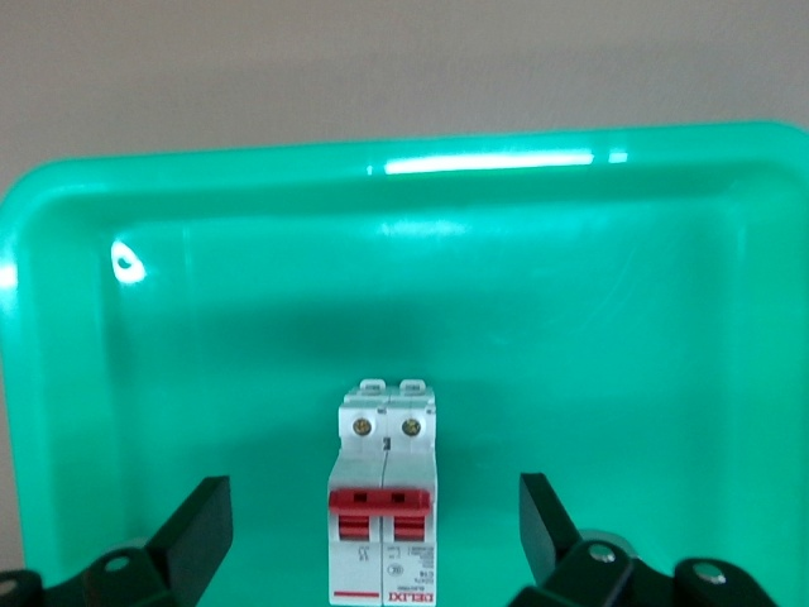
Is the gap between the fingertips and the tray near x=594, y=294 smaller than 8 inches? -> Yes
What lateral and vertical jog brings the TCP onto the line toward the breaker in inches? -> 0.1 right; 0.1 up
